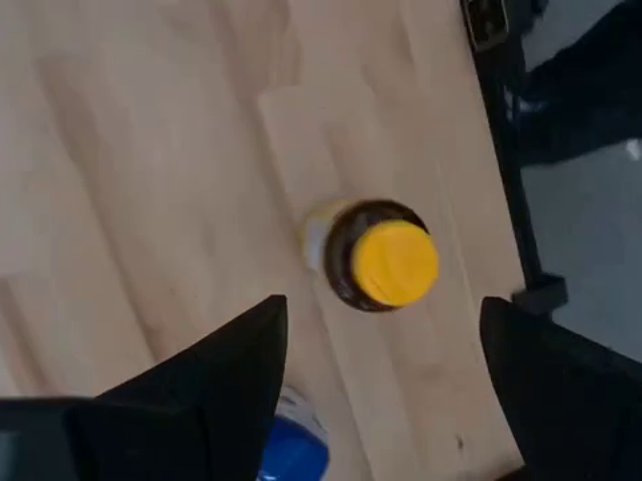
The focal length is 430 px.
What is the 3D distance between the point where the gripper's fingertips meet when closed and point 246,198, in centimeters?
26.2

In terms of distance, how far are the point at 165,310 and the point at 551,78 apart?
40.7 cm

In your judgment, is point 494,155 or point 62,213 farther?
point 494,155

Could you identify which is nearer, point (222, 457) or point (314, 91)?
point (222, 457)

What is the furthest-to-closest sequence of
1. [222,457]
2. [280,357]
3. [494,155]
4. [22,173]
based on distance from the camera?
[494,155] → [22,173] → [280,357] → [222,457]

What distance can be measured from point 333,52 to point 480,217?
0.196 meters

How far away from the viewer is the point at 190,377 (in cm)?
6.7

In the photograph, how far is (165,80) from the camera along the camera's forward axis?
1.100 feet

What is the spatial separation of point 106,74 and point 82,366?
0.219 metres

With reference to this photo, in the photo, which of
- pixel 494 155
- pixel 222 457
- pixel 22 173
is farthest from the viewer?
pixel 494 155

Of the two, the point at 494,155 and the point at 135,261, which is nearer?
the point at 135,261

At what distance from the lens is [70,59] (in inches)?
12.67

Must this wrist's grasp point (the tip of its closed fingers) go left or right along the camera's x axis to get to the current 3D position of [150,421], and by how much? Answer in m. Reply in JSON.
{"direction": "left", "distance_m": 0.036}

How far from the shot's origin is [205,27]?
338 mm

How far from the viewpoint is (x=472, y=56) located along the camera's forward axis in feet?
1.252

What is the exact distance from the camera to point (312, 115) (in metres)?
0.359

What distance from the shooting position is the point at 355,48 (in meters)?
0.362

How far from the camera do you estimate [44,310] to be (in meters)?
0.330

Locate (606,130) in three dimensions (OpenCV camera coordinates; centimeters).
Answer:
(29.0, -11.2, 41.8)

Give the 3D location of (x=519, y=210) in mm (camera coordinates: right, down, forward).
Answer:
(192, -29, 405)

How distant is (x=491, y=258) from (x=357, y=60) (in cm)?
21.7

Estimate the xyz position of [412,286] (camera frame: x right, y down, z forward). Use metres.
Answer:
(0.052, 0.026, 0.240)

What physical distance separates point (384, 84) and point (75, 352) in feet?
1.066

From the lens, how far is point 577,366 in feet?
0.218

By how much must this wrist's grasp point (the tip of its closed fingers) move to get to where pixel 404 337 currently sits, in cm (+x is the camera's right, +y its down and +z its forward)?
(5.8, 6.8, 28.0)

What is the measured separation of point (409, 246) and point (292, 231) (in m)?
0.144

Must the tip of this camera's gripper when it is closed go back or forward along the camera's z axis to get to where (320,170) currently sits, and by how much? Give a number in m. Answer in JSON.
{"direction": "forward", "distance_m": 0.255}
